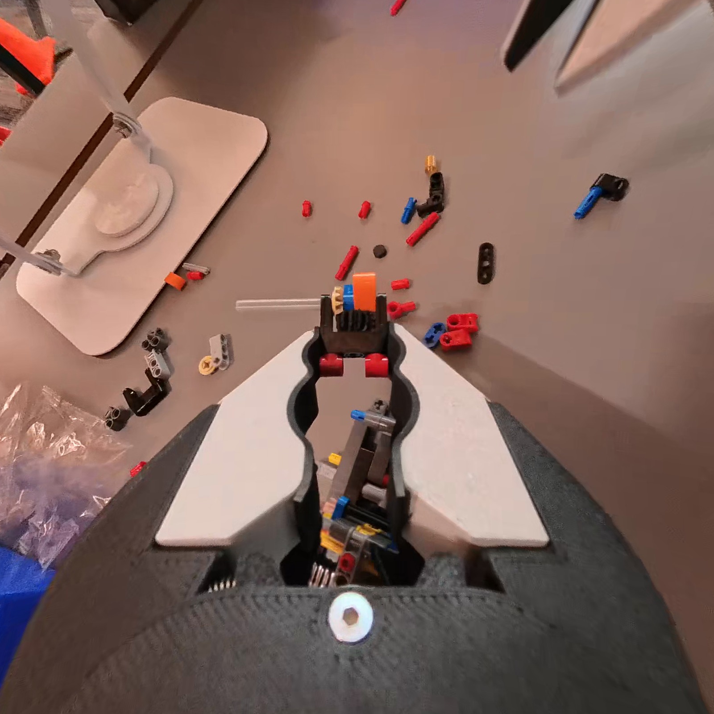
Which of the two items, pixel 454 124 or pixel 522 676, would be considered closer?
pixel 522 676

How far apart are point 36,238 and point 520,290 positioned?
0.42 metres

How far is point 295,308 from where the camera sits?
0.23 metres

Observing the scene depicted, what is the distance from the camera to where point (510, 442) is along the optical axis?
0.268 ft

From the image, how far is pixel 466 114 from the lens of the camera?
0.24 metres

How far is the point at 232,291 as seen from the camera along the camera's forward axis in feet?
0.81

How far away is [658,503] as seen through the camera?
14.2 centimetres

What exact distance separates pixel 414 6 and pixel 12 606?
17.88 inches

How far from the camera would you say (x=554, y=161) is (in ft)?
0.68

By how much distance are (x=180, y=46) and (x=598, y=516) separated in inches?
20.51

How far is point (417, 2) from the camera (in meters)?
0.29

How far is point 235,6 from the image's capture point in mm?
373

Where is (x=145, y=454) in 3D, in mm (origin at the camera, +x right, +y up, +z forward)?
(-133, -61, 221)

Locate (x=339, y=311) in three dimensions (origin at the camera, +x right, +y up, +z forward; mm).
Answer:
(-6, 16, 131)

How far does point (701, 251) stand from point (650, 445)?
95 mm

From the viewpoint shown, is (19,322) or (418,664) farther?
(19,322)

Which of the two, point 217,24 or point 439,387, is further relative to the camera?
point 217,24
